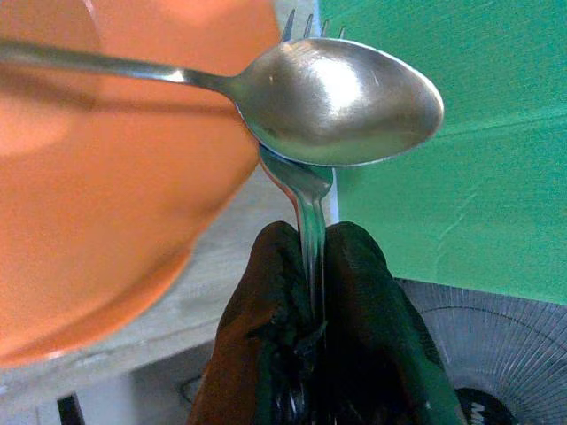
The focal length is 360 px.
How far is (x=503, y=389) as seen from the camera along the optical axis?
41.5cm

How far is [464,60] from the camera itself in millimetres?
146

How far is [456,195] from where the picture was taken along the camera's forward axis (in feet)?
0.527

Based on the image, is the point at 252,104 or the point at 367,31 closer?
the point at 252,104

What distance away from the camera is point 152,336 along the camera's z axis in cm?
14.9

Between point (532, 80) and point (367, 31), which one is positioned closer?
point (532, 80)

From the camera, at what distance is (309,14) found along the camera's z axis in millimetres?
207

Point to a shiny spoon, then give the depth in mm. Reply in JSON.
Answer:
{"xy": [341, 93], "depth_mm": 123}

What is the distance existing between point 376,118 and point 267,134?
40mm

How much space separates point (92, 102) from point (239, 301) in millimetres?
102

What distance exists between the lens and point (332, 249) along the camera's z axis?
0.257 ft

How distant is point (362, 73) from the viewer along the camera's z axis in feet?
0.406

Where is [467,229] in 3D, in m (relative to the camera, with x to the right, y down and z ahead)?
(0.083, 0.009, 0.161)

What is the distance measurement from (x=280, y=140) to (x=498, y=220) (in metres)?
0.101

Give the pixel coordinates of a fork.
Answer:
(306, 199)

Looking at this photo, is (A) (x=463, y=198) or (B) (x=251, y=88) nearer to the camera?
(B) (x=251, y=88)

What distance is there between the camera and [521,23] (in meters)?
0.134

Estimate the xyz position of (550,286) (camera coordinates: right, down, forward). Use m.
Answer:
(0.105, 0.030, 0.140)

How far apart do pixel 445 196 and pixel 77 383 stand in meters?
0.168
